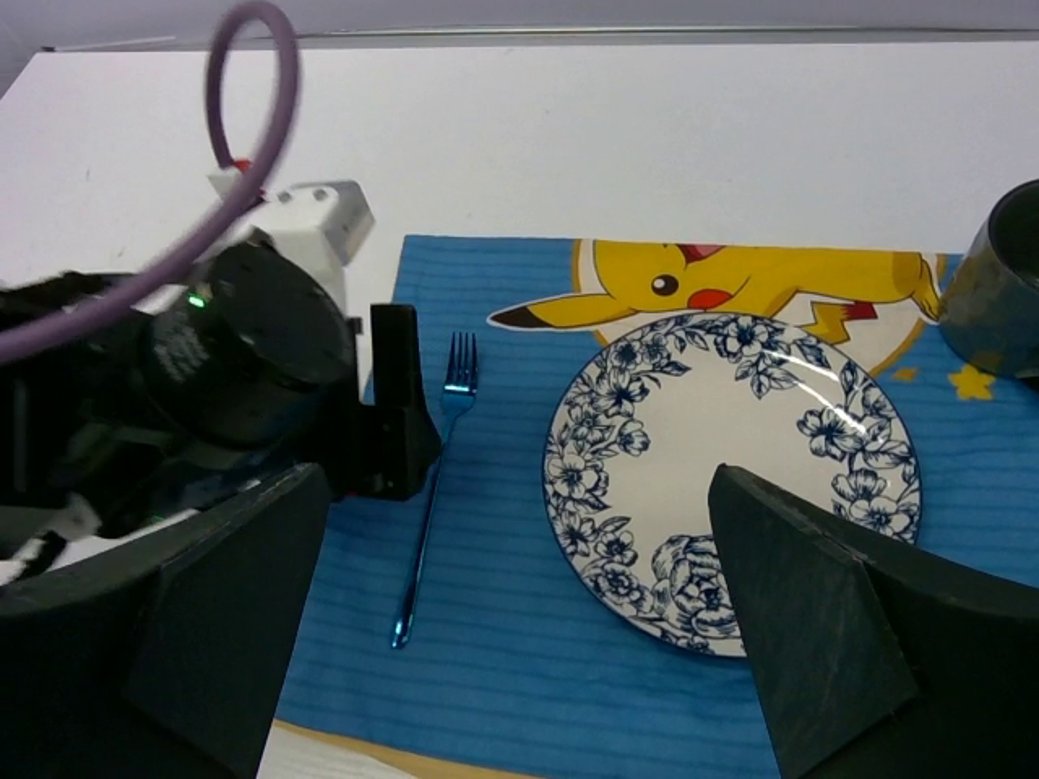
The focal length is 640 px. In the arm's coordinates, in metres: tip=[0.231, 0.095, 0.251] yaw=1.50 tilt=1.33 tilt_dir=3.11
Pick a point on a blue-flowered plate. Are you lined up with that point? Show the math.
Blue-flowered plate: pixel (698, 438)
Where the gripper would land, going straight down: (591, 616)
Gap right in the picture: about 0.074 m
Gap up in the picture: about 0.105 m
Picture right, in the arm's axes = (cos(yaw), sin(yaw)) = (cos(1.50), sin(1.50)) = (0.071, 0.997)
Picture up, in the arm's axes = (-sin(yaw), cos(yaw)) = (-0.997, 0.071)
Move = gap right * picture right + gap up * picture up = 0.074 * (0.071, 0.997) + 0.105 * (-0.997, 0.071) = (-0.099, 0.081) m
New position = tip + move = (0.231, 0.095) + (-0.099, 0.081) = (0.132, 0.176) m
Length of the move = sqrt((-0.099)^2 + 0.081^2) = 0.128 m
Lined up (within 0.02 m)? 0.128 >= 0.02, so no
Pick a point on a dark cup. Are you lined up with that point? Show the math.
Dark cup: pixel (999, 284)
Where the gripper would land, going straight down: (591, 616)
Gap right in the picture: about 0.236 m
Gap up in the picture: about 0.159 m
Picture right, in the arm's axes = (cos(yaw), sin(yaw)) = (cos(1.50), sin(1.50)) = (0.071, 0.997)
Picture up, in the arm's axes = (-sin(yaw), cos(yaw)) = (-0.997, 0.071)
Move = gap right * picture right + gap up * picture up = 0.236 * (0.071, 0.997) + 0.159 * (-0.997, 0.071) = (-0.142, 0.247) m
New position = tip + move = (0.231, 0.095) + (-0.142, 0.247) = (0.089, 0.342) m
Length of the move = sqrt((-0.142)^2 + 0.247^2) = 0.285 m
Lined up (within 0.02 m)? 0.285 >= 0.02, so no
